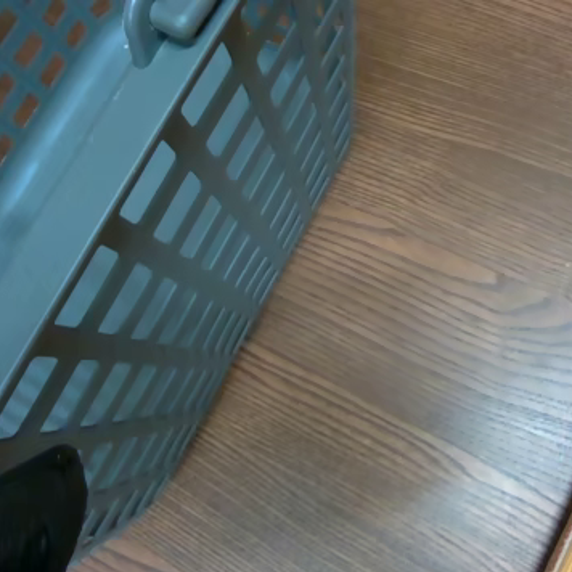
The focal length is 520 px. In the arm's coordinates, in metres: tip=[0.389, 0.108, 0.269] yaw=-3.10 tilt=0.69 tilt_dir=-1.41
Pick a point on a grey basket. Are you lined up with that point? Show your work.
Grey basket: pixel (90, 158)
Where the gripper would land if it went straight down: (388, 429)
Error right in the image ≈ -0.072 m
Error up in the image ≈ 0.076 m
Image right, in the arm's axes = (cos(yaw), sin(yaw)) = (cos(-3.10), sin(-3.10)) = (-0.999, -0.042)
Image up, in the arm's axes = (-sin(yaw), cos(yaw)) = (0.042, -0.999)
Move = error right × image right + error up × image up = -0.072 × (-0.999, -0.042) + 0.076 × (0.042, -0.999) = (0.075, -0.073) m
Goal = tip + move = (0.389, 0.108) + (0.075, -0.073) = (0.464, 0.035) m
Length of the move = √(0.075² + (-0.073)²) = 0.105 m
Lined up (within 0.02 m)? 0.105 ≥ 0.02, so no
